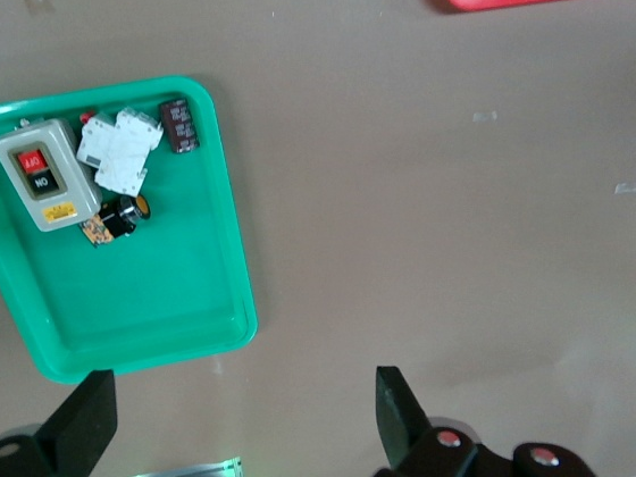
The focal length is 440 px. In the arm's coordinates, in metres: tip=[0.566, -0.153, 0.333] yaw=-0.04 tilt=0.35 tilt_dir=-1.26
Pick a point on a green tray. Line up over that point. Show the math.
Green tray: at (160, 295)
Going straight down, the gripper lands at: (224, 140)
Error right in the picture ~ -0.090 m
Error up in the picture ~ -0.186 m
Picture right, in the arm's axes = (cos(yaw), sin(yaw)) = (cos(-0.04), sin(-0.04)) = (0.999, -0.040)
Picture up, in the arm's axes = (-sin(yaw), cos(yaw)) = (0.040, 0.999)
Move = error right * picture right + error up * picture up = -0.090 * (0.999, -0.040) + (-0.186) * (0.040, 0.999) = (-0.097, -0.182) m
New position = tip + move = (0.566, -0.153) + (-0.097, -0.182) = (0.469, -0.335) m
Distance to move = sqrt((-0.097)**2 + (-0.182)**2) = 0.206 m
Lined up before the move (within 0.02 m)? 0.206 >= 0.02, so no
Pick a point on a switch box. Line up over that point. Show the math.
Switch box: at (59, 193)
Going straight down, the gripper lands at: (224, 140)
Error right in the picture ~ -0.160 m
Error up in the picture ~ -0.028 m
Picture right, in the arm's axes = (cos(yaw), sin(yaw)) = (cos(-0.04), sin(-0.04)) = (0.999, -0.040)
Picture up, in the arm's axes = (-sin(yaw), cos(yaw)) = (0.040, 0.999)
Move = error right * picture right + error up * picture up = -0.160 * (0.999, -0.040) + (-0.028) * (0.040, 0.999) = (-0.161, -0.022) m
New position = tip + move = (0.566, -0.153) + (-0.161, -0.022) = (0.405, -0.175) m
Distance to move = sqrt((-0.161)**2 + (-0.022)**2) = 0.162 m
Lined up before the move (within 0.02 m)? 0.162 >= 0.02, so no
